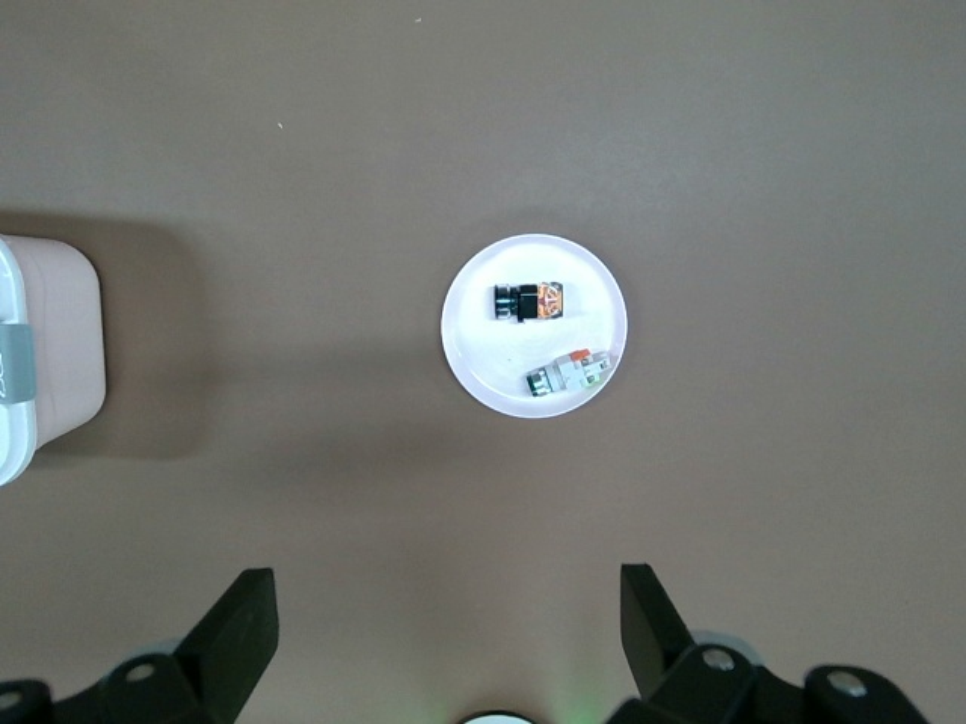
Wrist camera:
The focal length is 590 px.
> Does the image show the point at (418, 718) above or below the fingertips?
below
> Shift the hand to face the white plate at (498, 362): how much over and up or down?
0.03 m right, 0.01 m up
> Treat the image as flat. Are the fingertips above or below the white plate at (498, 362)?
below
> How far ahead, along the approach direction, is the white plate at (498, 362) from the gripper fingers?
0.44 m
